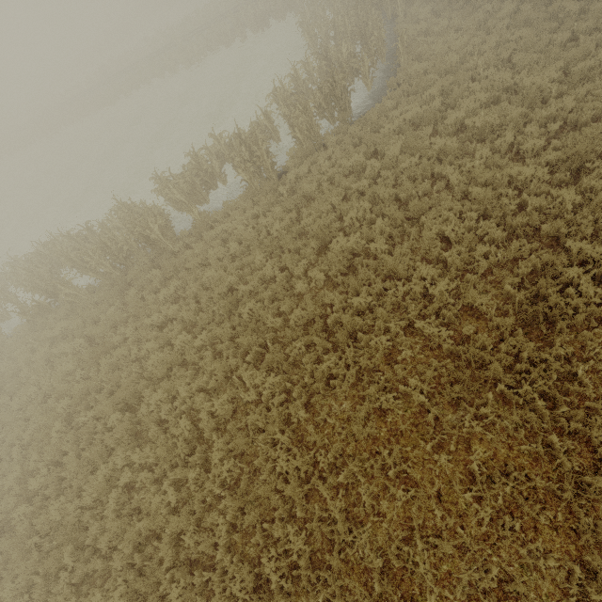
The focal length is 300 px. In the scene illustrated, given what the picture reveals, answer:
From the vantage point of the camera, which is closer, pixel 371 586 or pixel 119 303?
pixel 371 586

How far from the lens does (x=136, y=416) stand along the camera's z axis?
30.0 ft

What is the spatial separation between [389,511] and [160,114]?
100 ft

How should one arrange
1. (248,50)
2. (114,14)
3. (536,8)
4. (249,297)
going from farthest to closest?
(114,14)
(248,50)
(536,8)
(249,297)

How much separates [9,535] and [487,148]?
698 inches

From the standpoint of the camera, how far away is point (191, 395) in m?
8.58

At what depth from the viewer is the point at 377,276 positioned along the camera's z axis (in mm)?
8375

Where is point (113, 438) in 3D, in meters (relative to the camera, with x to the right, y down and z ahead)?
(-5.41, 3.97, 8.67)

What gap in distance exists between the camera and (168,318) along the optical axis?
10.6m

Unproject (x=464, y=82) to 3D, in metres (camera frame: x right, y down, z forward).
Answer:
(5.77, -7.73, 10.64)

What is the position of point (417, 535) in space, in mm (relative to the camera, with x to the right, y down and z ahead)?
(2007, 4054, 5199)

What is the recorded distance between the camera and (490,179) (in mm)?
7914

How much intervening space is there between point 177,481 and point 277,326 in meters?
4.63

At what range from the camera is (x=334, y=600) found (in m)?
5.24

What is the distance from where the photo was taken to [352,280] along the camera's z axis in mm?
7828

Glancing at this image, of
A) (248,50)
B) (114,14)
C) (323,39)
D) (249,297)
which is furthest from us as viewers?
(114,14)

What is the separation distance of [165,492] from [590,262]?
1098 centimetres

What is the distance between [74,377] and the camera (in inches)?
426

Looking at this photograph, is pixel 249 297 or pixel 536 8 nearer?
pixel 249 297

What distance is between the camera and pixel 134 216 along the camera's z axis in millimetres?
12750

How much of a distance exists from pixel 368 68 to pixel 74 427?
57.4 feet

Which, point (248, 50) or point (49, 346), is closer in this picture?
point (49, 346)
